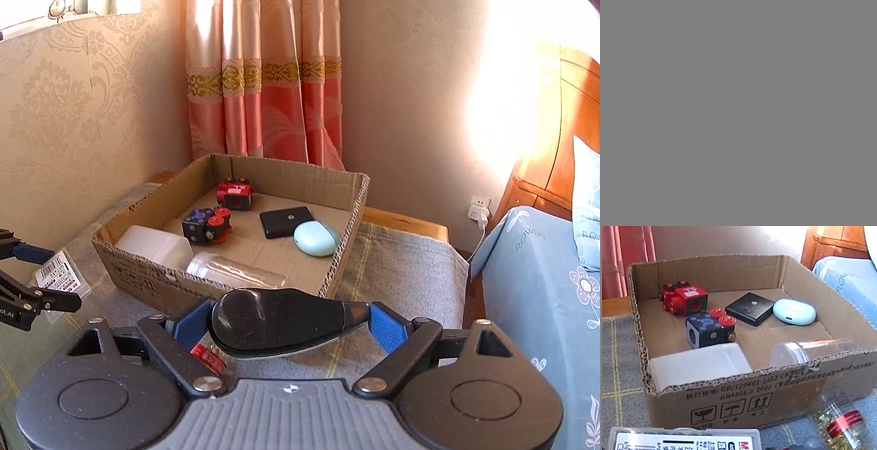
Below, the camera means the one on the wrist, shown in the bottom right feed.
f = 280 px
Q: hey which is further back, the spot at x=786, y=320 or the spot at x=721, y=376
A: The spot at x=786, y=320 sits farther back.
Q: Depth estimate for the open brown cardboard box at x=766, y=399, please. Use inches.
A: I'd say 8.8 inches.
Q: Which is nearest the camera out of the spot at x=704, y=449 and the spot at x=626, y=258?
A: The spot at x=704, y=449 is closer.
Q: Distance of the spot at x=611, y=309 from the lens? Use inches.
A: 15.1 inches.
